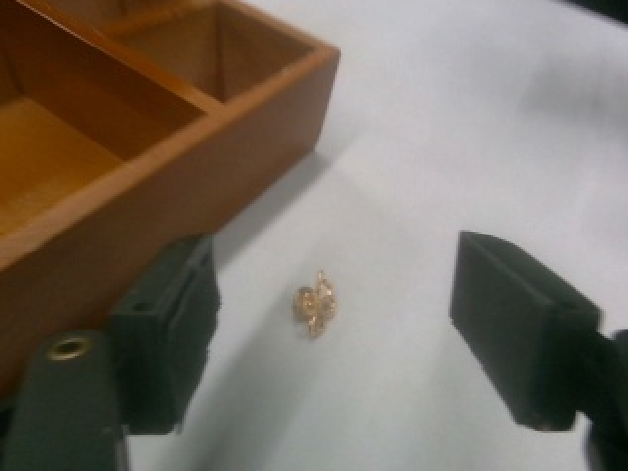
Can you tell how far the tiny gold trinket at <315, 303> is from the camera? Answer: 14.7 centimetres
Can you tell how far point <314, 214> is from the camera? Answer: 18.0 centimetres
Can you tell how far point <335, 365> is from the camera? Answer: 13.9 centimetres
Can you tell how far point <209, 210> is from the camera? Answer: 14.8 centimetres
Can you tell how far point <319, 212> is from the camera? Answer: 18.1 centimetres
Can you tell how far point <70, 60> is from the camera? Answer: 15.2 centimetres
